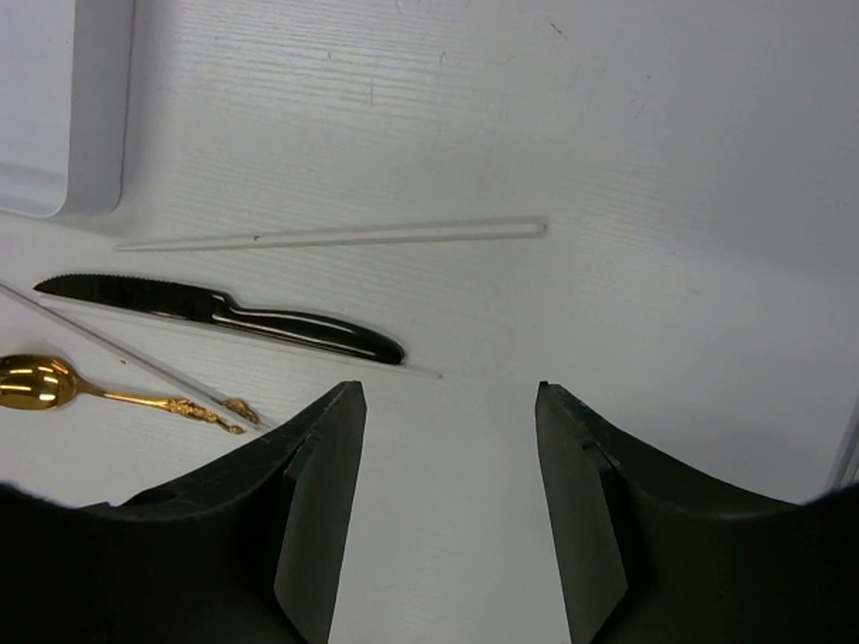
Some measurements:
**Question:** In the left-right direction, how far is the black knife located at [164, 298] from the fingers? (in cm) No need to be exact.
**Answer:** About 16 centimeters left, I think.

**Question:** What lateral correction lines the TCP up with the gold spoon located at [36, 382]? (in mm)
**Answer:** Roughly 241 millimeters left for the gold spoon located at [36, 382].

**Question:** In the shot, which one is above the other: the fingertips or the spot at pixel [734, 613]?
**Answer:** The fingertips appear above the spot at pixel [734, 613] in the shot.

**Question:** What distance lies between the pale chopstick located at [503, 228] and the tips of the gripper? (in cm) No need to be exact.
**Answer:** 14 centimeters.

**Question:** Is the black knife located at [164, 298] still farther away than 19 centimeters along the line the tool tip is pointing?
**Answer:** no

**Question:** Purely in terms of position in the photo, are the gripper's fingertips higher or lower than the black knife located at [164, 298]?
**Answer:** The gripper's fingertips are lower in the photo.

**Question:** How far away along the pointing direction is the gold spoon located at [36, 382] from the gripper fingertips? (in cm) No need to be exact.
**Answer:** About 10 centimeters, forward only.

